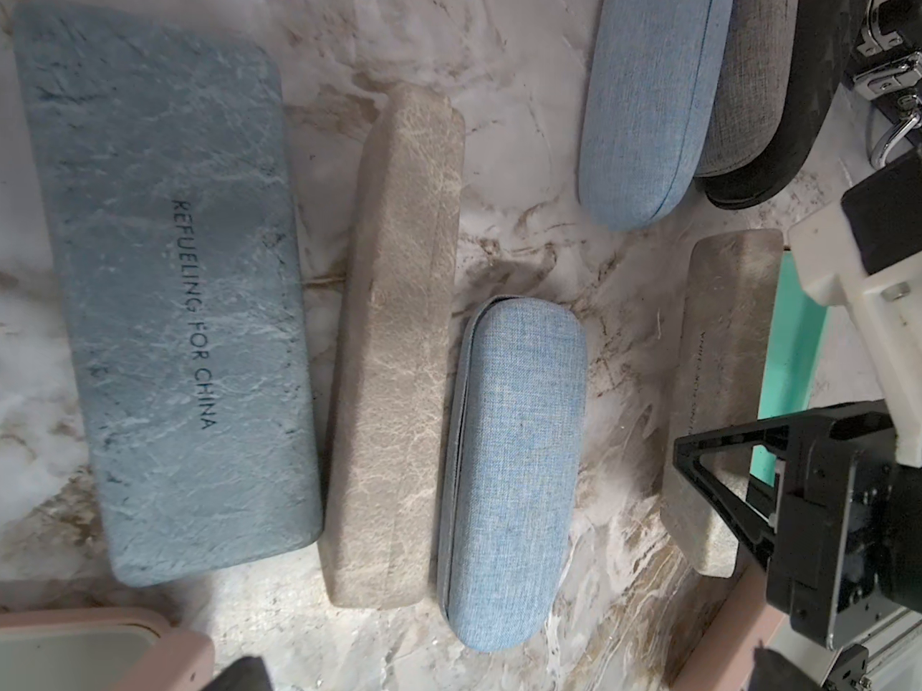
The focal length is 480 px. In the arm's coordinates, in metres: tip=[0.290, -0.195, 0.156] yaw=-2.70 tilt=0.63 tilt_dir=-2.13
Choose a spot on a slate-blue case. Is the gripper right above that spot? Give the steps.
Slate-blue case: at (163, 292)
Spot straight below the gripper: (386, 535)
Error right in the picture ~ -0.055 m
Error up in the picture ~ 0.075 m
Picture right, in the arm's axes = (cos(yaw), sin(yaw)) = (cos(-2.70), sin(-2.70)) = (-0.904, -0.427)
Picture up, in the arm's axes = (-sin(yaw), cos(yaw)) = (0.427, -0.904)
Move = error right * picture right + error up * picture up = -0.055 * (-0.904, -0.427) + 0.075 * (0.427, -0.904) = (0.082, -0.044) m
New position = tip + move = (0.290, -0.195) + (0.082, -0.044) = (0.372, -0.239) m
Length of the move = sqrt(0.082**2 + (-0.044)**2) = 0.093 m
Lined up (within 0.02 m)? 0.093 >= 0.02, so no
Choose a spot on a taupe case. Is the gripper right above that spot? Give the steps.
Taupe case: at (394, 345)
Spot straight below the gripper: (386, 535)
Error right in the picture ~ 0.005 m
Error up in the picture ~ 0.059 m
Picture right, in the arm's axes = (cos(yaw), sin(yaw)) = (cos(-2.70), sin(-2.70)) = (-0.904, -0.427)
Picture up, in the arm's axes = (-sin(yaw), cos(yaw)) = (0.427, -0.904)
Move = error right * picture right + error up * picture up = 0.005 * (-0.904, -0.427) + 0.059 * (0.427, -0.904) = (0.021, -0.055) m
New position = tip + move = (0.290, -0.195) + (0.021, -0.055) = (0.311, -0.250) m
Length of the move = sqrt(0.021**2 + (-0.055)**2) = 0.059 m
Lined up (within 0.02 m)? 0.059 >= 0.02, so no
